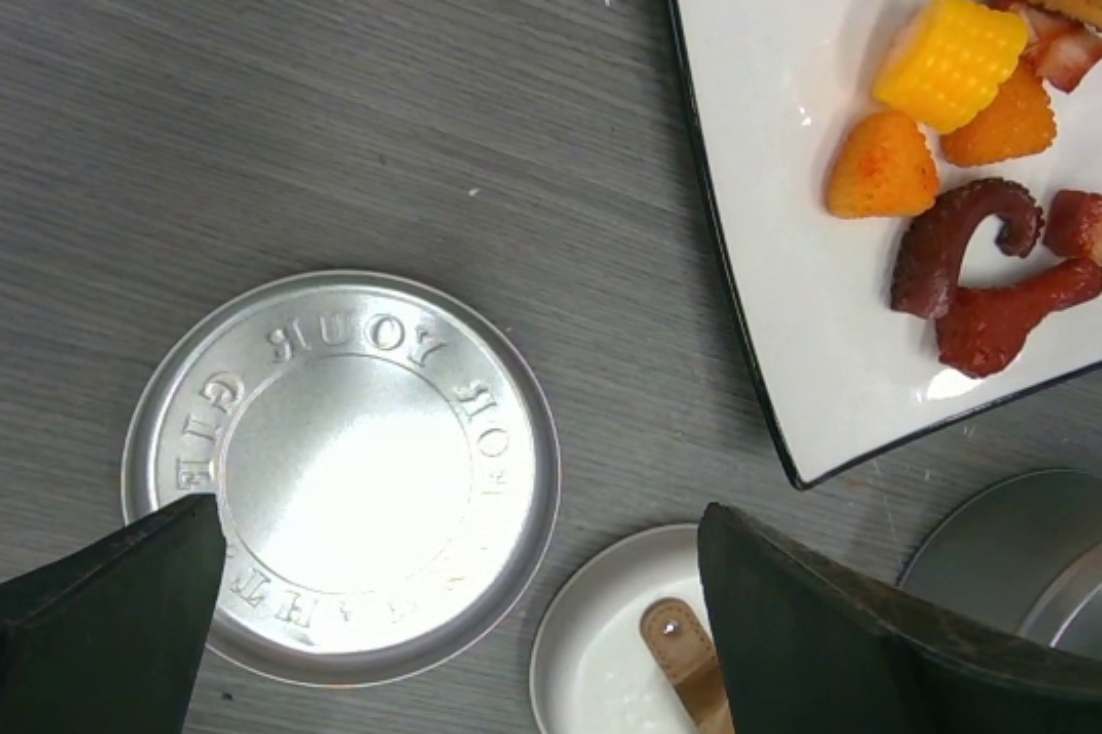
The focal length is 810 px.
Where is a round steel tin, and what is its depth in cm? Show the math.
Location: (368, 429)
Edges: (234, 301), (463, 649)
Apparent span = √((463 - 234)² + (649 - 301)²) = 417 px
True span ≈ 14.2 cm
Depth = focal length · true span / apparent span = 810 · 14.2 / 417 = 27.6 cm
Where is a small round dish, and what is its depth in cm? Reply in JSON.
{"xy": [608, 716], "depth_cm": 27.4}
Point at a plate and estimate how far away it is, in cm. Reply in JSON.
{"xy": [786, 15], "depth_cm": 24.8}
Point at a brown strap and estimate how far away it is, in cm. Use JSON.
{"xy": [678, 640], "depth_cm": 27.1}
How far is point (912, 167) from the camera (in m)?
0.251
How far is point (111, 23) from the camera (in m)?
0.230
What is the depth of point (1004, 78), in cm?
23.7
